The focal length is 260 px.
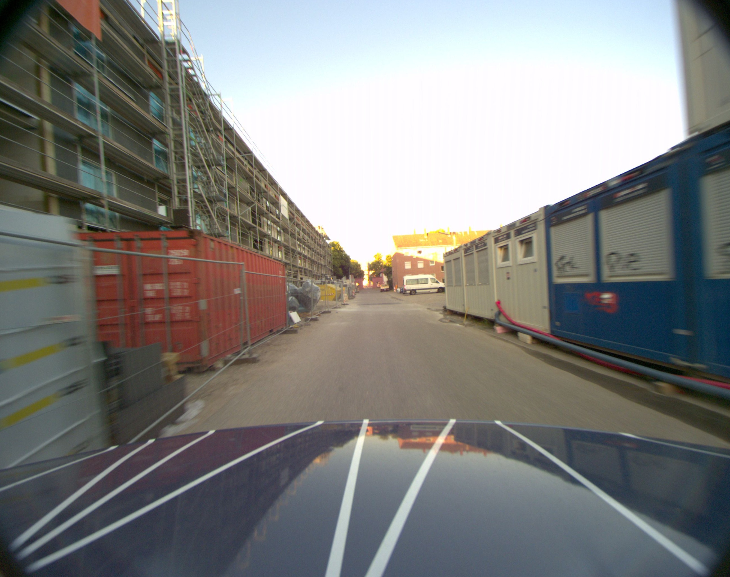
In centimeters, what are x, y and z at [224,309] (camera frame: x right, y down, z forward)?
(-311, 40, 560)

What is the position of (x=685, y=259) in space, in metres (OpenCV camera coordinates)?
(3.91, -0.39, 3.14)

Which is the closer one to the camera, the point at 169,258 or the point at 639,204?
the point at 639,204

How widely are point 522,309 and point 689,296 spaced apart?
11.2 feet

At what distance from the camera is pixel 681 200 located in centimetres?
316

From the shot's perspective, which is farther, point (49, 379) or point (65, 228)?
point (65, 228)

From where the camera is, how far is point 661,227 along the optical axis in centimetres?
340

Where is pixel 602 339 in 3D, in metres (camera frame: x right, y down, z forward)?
(4.01, 0.81, 4.35)

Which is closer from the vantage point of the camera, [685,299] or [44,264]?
[44,264]

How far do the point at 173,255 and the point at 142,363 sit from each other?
2539 mm

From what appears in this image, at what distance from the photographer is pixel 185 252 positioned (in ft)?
15.0

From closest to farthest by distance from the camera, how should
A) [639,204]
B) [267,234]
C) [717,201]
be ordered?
[717,201], [639,204], [267,234]

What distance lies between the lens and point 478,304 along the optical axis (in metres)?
9.12

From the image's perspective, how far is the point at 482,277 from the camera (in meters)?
8.77

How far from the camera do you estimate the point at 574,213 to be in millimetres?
4768

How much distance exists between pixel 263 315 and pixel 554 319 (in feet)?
24.7

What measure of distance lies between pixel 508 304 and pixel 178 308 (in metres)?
7.83

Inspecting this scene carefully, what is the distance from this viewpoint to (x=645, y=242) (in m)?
3.58

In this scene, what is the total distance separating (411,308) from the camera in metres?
17.9

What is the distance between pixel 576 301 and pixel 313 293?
10740mm

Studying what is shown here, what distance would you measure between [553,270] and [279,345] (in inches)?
284

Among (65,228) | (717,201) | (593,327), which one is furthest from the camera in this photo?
(65,228)

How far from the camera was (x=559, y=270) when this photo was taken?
5267 mm
